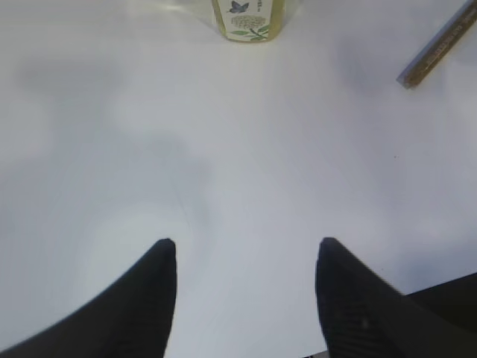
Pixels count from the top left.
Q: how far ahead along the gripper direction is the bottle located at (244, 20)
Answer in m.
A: 0.224
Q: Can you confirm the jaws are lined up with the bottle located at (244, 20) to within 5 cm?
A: No.
